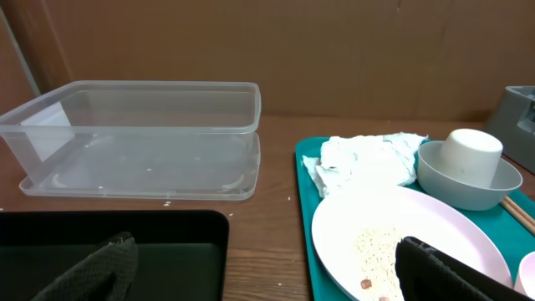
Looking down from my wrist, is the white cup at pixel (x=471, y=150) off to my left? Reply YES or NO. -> NO
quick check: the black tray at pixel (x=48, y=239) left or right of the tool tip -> I'd say left.
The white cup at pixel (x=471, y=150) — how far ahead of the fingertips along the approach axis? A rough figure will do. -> 0.22 metres along the approach axis.
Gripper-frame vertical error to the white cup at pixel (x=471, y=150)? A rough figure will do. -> The up/down move of the end effector in its own frame that lines it up with the white cup at pixel (x=471, y=150) is 0.07 metres down.
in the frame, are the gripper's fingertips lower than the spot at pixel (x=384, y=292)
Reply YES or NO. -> NO.
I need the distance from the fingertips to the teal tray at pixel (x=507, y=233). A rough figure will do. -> Distance is 0.37 metres.
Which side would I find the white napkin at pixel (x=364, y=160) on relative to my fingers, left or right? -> Going by the photo, right.
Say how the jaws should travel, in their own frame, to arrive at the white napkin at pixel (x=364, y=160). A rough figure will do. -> Shift 0.14 metres to the right, 0.11 metres down and 0.27 metres forward.
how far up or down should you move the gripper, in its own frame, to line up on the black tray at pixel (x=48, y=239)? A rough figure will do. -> The up/down move of the end effector in its own frame that lines it up with the black tray at pixel (x=48, y=239) is 0.14 metres down.
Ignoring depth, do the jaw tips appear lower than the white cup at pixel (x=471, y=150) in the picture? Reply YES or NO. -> YES.
